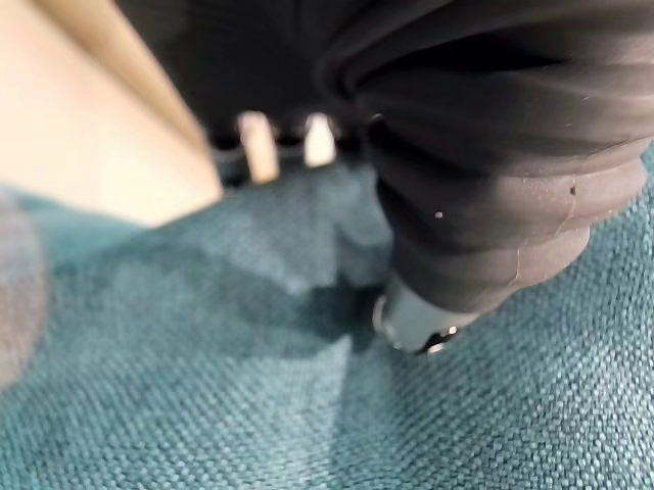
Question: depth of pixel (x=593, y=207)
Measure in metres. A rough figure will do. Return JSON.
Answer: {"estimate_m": 0.06}

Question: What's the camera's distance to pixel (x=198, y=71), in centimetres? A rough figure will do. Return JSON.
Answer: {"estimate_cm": 9}

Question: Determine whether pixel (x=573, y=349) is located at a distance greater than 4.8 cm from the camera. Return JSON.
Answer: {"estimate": true}

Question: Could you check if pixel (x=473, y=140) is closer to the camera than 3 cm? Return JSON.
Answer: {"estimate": false}

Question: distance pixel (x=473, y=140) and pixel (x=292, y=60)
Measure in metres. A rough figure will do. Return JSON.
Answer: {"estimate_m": 0.05}

